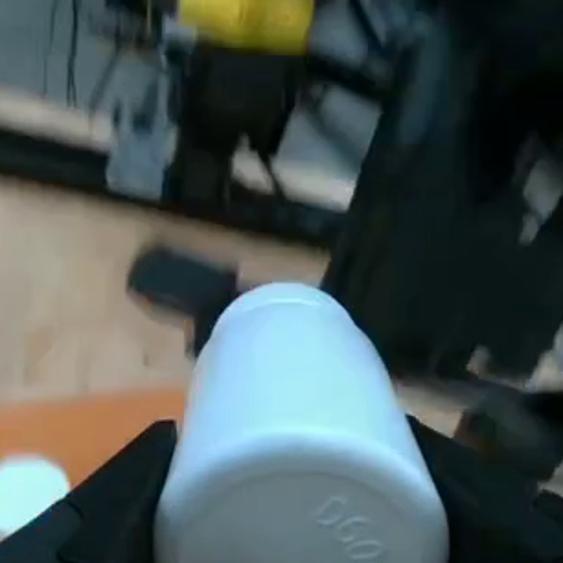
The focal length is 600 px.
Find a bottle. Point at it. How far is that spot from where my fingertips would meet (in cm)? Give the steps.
Where the fingertips would meet: at (273, 437), depth ≈ 11.0 cm
Bottle: at (300, 517), depth ≈ 7.3 cm
Forward = object depth − fingertip depth = 7.3 − 11.0 = -3.7 cm
Right of the fingertips ≈ 0.0 cm
Down from the fingertips ≈ 0.4 cm
Total distance = √(forward² + right² + down²) = √((-3.7)² + 0.0² + 0.4²) = 3.7 cm
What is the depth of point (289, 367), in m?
0.09
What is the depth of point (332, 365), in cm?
9.2
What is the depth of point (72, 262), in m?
0.47
